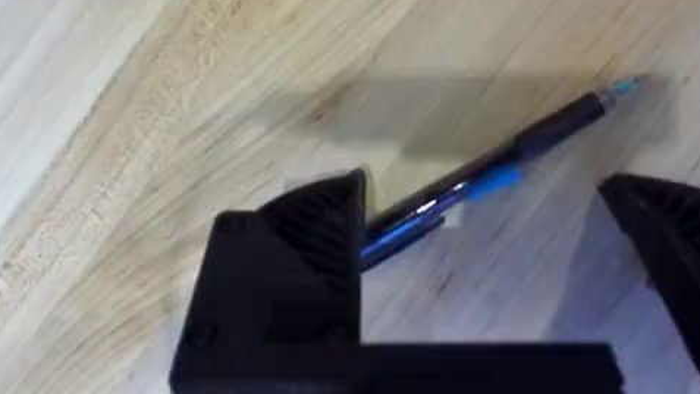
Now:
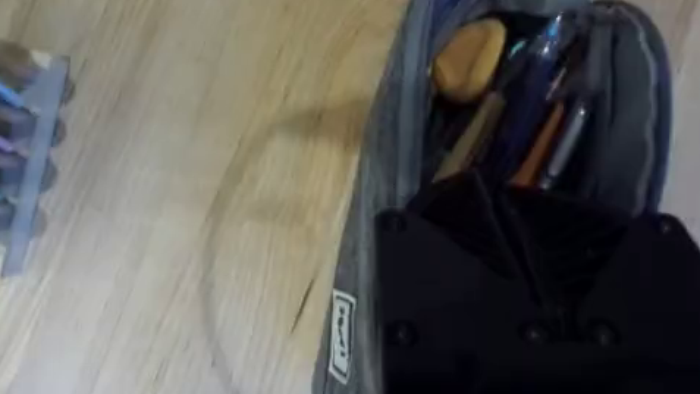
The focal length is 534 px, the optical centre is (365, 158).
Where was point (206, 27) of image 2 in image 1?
out of view
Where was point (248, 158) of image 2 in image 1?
out of view
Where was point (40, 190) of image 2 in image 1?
out of view
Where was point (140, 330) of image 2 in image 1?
[592, 7]
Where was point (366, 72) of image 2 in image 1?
out of view
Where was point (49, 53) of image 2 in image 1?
out of view
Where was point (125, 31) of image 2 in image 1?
out of view
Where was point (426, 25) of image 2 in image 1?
out of view
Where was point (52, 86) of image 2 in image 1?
out of view
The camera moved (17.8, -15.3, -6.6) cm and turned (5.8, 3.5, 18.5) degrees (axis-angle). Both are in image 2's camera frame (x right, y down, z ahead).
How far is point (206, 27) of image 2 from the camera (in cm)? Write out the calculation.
Same point in image 1: out of view, so can't triangulate
Estimated depth ≈ 30.1 cm
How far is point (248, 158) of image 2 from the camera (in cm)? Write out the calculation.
Same point in image 1: out of view, so can't triangulate
Estimated depth ≈ 29.0 cm
